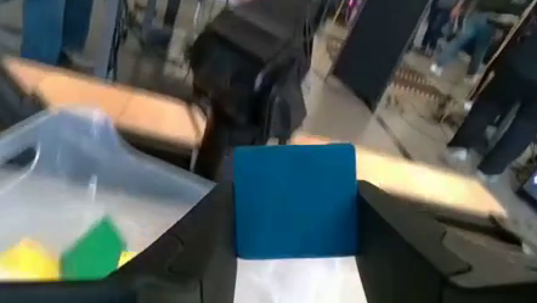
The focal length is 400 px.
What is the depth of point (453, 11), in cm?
328.5
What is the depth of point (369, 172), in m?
0.486
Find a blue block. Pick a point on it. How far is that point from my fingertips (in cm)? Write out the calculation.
Where the fingertips would meet: at (287, 208), depth ~ 10.9 cm
Blue block: at (294, 180), depth ~ 9.7 cm
Ahead = object depth - fingertip depth = 9.7 - 10.9 = -1.2 cm
Right of the fingertips ~ 0.1 cm
Down from the fingertips ~ -0.9 cm
Distance = sqrt(ahead**2 + right**2 + down**2) = sqrt((-1.2)**2 + 0.1**2 + (-0.9)**2) = 1.5 cm
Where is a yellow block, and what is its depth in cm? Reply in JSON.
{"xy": [24, 262], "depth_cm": 21.6}
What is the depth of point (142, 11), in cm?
251.7
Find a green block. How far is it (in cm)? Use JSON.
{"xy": [89, 259], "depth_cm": 22.0}
